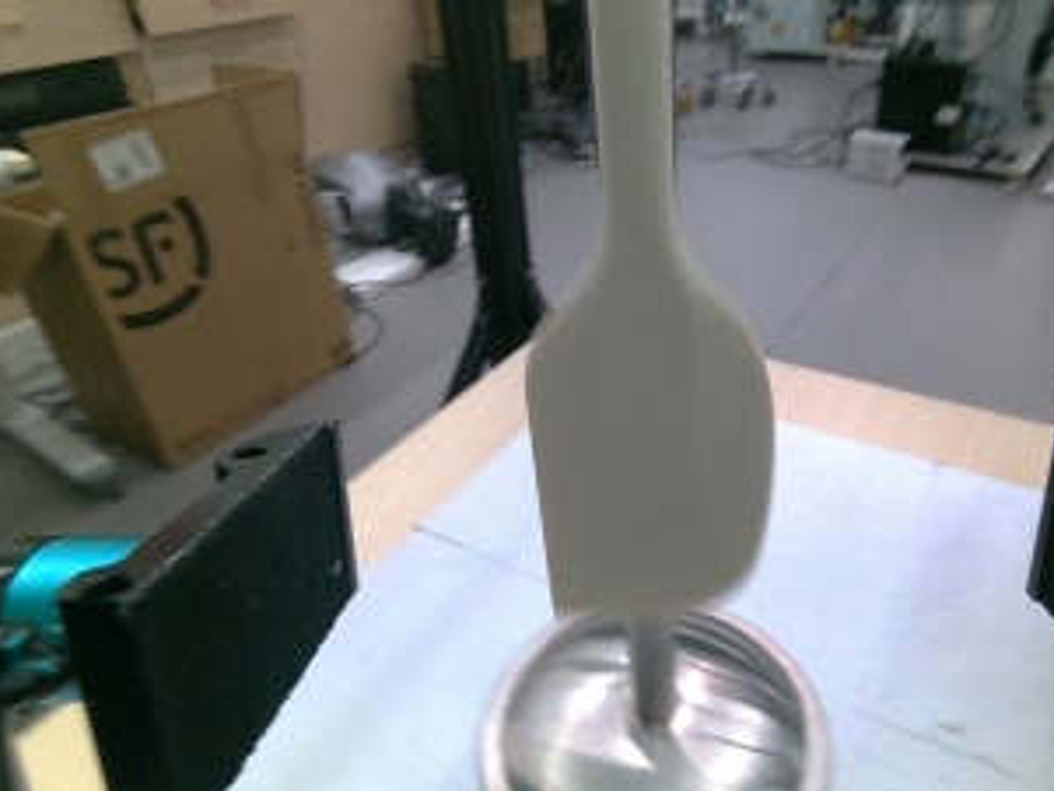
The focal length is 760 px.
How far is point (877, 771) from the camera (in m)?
0.31
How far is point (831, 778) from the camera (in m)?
0.31
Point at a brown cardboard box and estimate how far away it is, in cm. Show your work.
Location: (159, 250)
Opposite edges: (107, 117), (188, 461)
Apparent size = sqrt((188 - 107)^2 + (461 - 117)^2) = 353 px
Real size ≈ 66.5 cm
Depth = focal length * real size / apparent size = 760 * 66.5 / 353 = 143.2 cm
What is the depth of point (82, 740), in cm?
33.9
